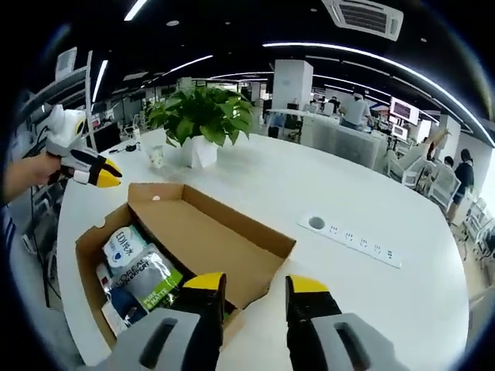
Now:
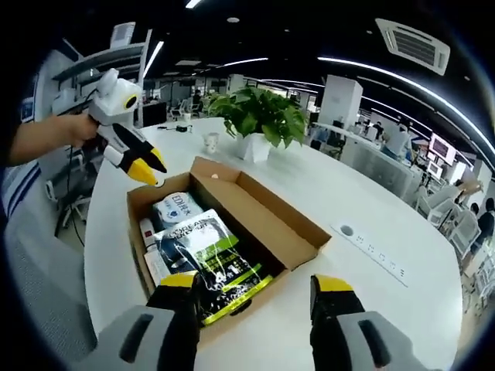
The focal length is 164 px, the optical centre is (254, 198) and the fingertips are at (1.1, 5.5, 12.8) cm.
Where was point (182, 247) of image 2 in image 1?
[130, 295]
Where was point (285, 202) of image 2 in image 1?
[236, 211]
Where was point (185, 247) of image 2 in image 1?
[132, 295]
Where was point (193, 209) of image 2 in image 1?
[135, 246]
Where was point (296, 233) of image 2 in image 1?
[255, 245]
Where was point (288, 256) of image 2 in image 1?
[241, 287]
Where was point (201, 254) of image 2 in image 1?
[148, 300]
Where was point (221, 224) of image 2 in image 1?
[162, 260]
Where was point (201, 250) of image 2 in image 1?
[147, 295]
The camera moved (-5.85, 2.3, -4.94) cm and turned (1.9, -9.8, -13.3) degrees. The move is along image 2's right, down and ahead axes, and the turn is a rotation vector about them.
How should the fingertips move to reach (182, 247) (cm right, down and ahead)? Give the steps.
Same point in image 1: (130, 295)
Lens distortion: too large to triangulate
Depth by eye ≈ 21.1 cm
Right of the camera ≈ -10.3 cm
Down from the camera ≈ 7.0 cm
Offset = (right, down, depth) − fingertips = (-10.3, 7.0, 21.1) − (1.1, 5.5, 12.8) = (-11.4, 1.5, 8.3) cm
Between the fingers? no
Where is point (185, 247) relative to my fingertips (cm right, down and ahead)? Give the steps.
Same point in image 1: (132, 295)
Lens distortion: too large to triangulate
Depth by eye ≈ 21.2 cm
Right of the camera ≈ -10.0 cm
Down from the camera ≈ 7.0 cm
Offset = (right, down, depth) − fingertips = (-10.0, 7.0, 21.2) − (1.1, 5.5, 12.8) = (-11.1, 1.5, 8.4) cm
Between the fingers? no
